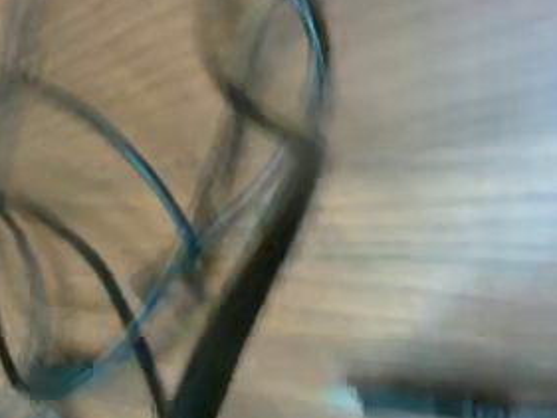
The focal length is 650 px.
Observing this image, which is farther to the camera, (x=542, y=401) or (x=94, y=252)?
(x=94, y=252)

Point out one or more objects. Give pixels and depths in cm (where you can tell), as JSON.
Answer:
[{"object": "cable", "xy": [215, 339]}, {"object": "loose plug", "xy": [454, 411], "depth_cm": 18.4}]

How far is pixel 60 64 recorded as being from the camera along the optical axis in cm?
25.7

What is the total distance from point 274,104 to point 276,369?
0.085 m

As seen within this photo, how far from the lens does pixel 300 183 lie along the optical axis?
0.673 feet

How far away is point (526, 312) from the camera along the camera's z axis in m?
0.175

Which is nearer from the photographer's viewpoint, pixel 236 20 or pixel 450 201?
pixel 450 201

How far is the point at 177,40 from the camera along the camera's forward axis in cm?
22.7

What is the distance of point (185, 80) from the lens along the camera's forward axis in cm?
22.5

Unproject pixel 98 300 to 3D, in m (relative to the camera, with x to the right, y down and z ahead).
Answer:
(-0.072, 0.037, 0.250)

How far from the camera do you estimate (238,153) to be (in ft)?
0.707

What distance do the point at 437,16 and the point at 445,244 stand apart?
0.198 ft

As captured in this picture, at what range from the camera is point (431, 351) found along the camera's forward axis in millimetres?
187

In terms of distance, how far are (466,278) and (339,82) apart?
66 millimetres

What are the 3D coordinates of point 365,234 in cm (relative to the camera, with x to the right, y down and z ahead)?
(2.4, 0.8, 19.5)

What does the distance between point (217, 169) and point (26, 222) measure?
0.342 ft

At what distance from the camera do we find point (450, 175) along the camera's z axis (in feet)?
0.602

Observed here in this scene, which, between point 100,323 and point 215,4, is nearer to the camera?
point 215,4
